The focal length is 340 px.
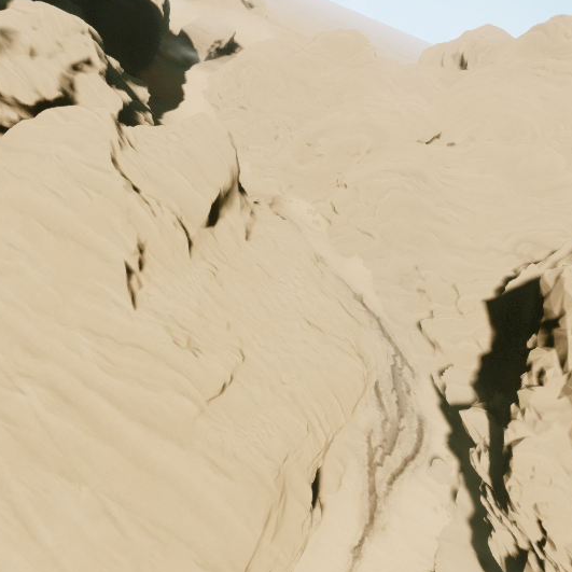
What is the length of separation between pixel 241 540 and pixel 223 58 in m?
75.3

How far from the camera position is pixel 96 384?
1250cm

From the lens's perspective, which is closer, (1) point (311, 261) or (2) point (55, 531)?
(2) point (55, 531)

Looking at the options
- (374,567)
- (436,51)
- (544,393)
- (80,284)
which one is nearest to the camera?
(80,284)

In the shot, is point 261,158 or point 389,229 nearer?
point 389,229

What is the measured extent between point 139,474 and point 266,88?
45123mm

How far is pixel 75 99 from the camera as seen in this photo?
2793cm

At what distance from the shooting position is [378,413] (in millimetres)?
25579

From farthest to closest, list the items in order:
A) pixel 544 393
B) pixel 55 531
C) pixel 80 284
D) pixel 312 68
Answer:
pixel 312 68 > pixel 544 393 > pixel 80 284 > pixel 55 531

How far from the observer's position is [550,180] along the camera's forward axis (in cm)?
3112

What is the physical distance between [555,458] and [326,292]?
14.0 metres

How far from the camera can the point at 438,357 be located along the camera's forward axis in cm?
2820

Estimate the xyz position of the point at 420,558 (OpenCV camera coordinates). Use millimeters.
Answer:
(8159, 16562, 21239)

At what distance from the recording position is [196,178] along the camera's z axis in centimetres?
1935

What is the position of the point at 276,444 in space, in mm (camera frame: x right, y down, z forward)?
(-402, 6329, 13806)

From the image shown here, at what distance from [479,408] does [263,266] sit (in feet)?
52.0

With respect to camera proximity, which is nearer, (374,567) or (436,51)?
(374,567)

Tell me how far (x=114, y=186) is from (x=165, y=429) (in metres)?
10.6

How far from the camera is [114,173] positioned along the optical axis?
1563 cm

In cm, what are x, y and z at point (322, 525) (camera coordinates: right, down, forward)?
(222, 1462, 2121)

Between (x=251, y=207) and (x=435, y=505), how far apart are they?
929 inches

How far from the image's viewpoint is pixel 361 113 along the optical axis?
38.1m

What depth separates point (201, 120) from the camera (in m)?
22.3
